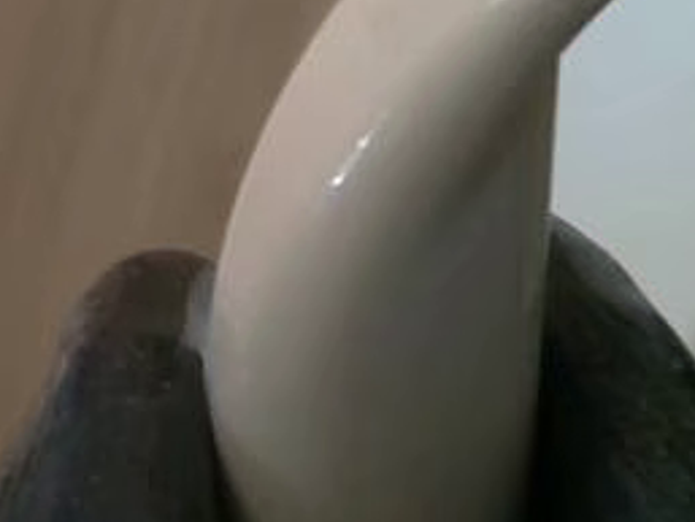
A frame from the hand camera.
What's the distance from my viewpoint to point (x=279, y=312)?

Around 6.2 centimetres.

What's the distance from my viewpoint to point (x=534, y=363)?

Around 6.8 centimetres.

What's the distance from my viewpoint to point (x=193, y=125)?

Around 81.7 centimetres.

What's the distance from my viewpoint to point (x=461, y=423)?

Around 6.5 centimetres.

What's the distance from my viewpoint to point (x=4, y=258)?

Around 81.1 centimetres.

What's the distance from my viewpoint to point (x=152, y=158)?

Around 81.6 centimetres.

